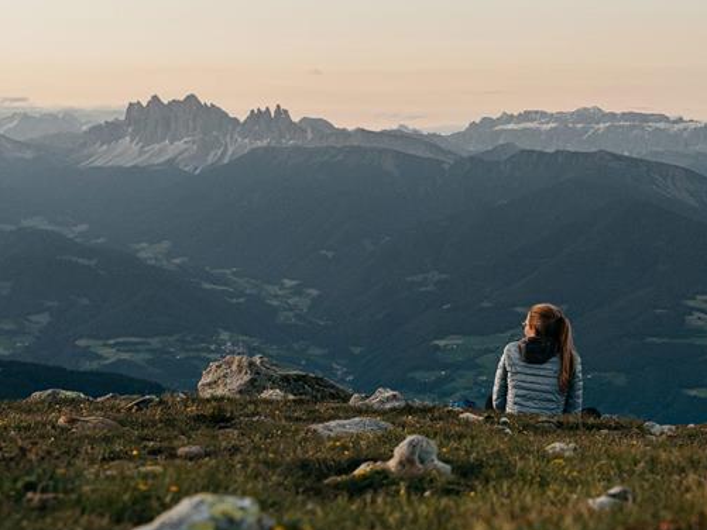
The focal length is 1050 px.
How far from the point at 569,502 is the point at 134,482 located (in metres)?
4.76

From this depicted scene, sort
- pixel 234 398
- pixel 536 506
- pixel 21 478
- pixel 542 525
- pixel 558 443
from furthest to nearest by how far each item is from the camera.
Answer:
pixel 234 398 → pixel 558 443 → pixel 21 478 → pixel 536 506 → pixel 542 525

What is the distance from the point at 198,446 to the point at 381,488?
6226mm

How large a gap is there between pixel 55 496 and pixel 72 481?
3.26 ft

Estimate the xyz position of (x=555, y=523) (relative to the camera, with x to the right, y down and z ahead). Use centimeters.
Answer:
(161, 208, 830)

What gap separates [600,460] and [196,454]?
638 centimetres

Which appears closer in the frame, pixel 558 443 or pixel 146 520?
pixel 146 520

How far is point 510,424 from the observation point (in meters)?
22.6

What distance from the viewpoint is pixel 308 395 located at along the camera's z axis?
37975 mm

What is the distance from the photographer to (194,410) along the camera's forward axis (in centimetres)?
2532

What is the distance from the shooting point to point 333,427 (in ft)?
72.8

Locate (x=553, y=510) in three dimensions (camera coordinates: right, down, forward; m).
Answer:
(1.78, 2.21, 9.27)

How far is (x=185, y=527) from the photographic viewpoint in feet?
27.8

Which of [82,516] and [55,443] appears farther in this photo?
[55,443]

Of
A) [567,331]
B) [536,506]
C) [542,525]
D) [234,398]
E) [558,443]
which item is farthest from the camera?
[234,398]

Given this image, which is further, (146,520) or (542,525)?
(146,520)

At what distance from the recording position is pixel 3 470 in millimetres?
14116

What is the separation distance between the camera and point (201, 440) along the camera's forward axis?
19.7m

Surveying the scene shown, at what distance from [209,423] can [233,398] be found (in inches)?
297

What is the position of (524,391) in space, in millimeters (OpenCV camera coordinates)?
(3955, 2945, 24203)

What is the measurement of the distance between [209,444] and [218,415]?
5.44m

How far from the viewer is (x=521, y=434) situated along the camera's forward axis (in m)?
20.7

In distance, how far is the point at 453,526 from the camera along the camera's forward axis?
9.18 meters
